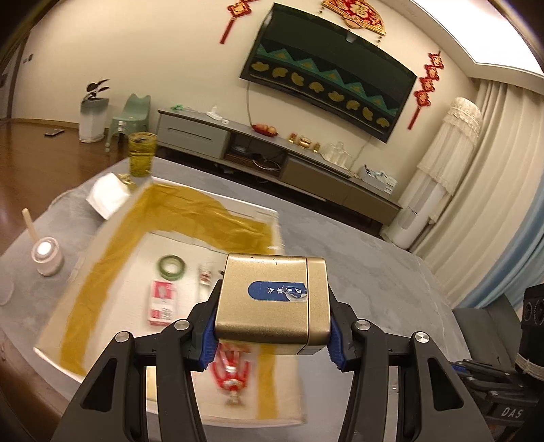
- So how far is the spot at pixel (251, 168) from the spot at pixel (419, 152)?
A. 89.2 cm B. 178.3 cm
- B. 178.3 cm
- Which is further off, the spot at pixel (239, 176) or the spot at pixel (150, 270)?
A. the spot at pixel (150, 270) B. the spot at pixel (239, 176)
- B. the spot at pixel (239, 176)
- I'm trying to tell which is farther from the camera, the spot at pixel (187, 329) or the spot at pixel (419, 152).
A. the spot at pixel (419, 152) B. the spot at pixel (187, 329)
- A. the spot at pixel (419, 152)
